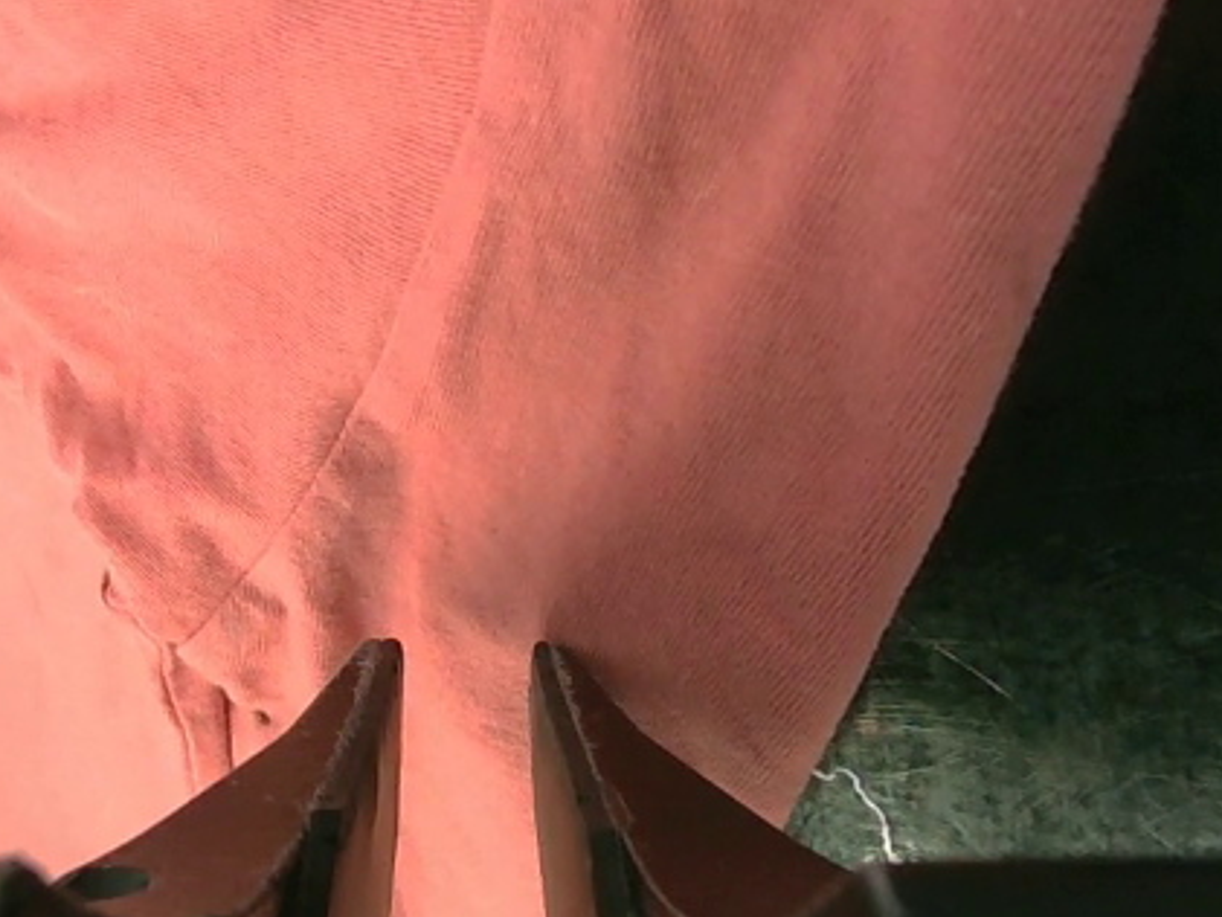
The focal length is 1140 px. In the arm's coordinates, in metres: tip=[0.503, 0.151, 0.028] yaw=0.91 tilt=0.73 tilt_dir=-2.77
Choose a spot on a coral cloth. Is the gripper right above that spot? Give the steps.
Coral cloth: at (465, 660)
Going straight down, the gripper lands at: (487, 643)
Gap right in the image ~ -0.003 m
Gap up in the image ~ -0.005 m
Image right, in the arm's axes = (cos(yaw), sin(yaw)) = (cos(0.91), sin(0.91)) = (0.614, 0.790)
Image up, in the arm's axes = (-sin(yaw), cos(yaw)) = (-0.790, 0.614)
Move = gap right * image right + gap up * image up = -0.003 * (0.614, 0.790) + (-0.005) * (-0.790, 0.614) = (0.002, -0.005) m
New position = tip + move = (0.503, 0.151) + (0.002, -0.005) = (0.505, 0.146) m
Length of the move = sqrt(0.002**2 + (-0.005)**2) = 0.005 m
Lined up (within 0.02 m)? 0.005 < 0.02, so yes
